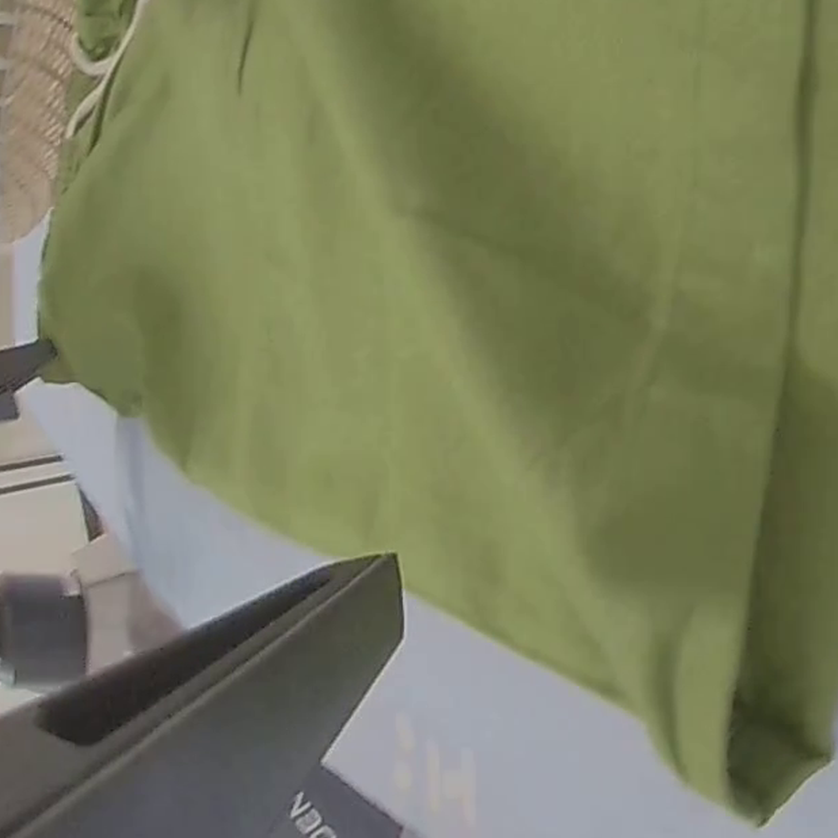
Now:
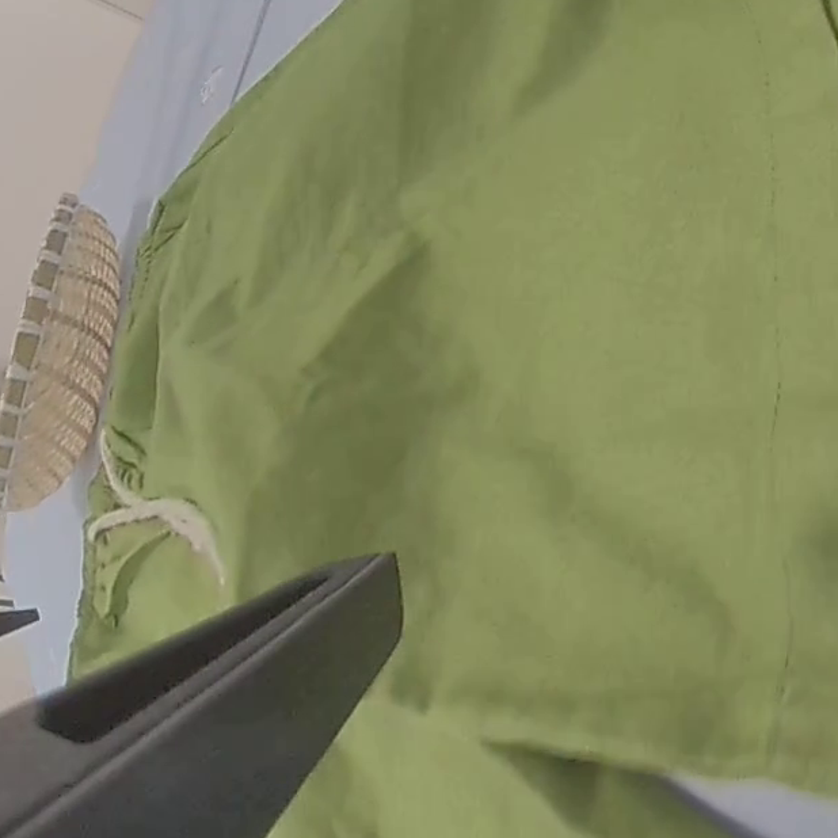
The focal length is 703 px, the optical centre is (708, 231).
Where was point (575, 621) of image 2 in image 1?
out of view
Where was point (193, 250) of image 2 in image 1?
out of view
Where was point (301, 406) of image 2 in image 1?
out of view
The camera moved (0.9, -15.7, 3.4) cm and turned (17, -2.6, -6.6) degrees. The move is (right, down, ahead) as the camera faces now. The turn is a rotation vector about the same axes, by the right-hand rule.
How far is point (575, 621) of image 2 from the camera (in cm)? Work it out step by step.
Same point in image 1: out of view, so can't triangulate
Depth by eye ≈ 12.9 cm
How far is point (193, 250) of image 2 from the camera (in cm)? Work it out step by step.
Same point in image 1: out of view, so can't triangulate
Depth by eye ≈ 24.6 cm
